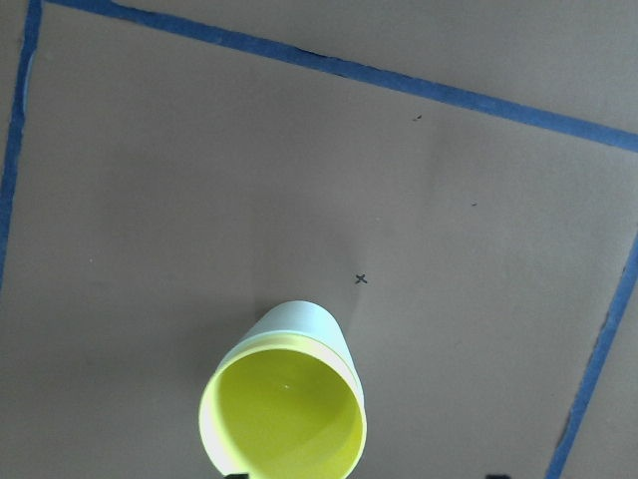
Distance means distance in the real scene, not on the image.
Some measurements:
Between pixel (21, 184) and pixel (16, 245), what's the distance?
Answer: 0.043 m
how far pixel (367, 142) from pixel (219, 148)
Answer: 0.098 m
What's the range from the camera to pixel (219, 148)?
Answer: 0.307 m
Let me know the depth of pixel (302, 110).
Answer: 0.303 m
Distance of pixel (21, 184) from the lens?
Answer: 0.314 m
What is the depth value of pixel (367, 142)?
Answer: 0.305 m
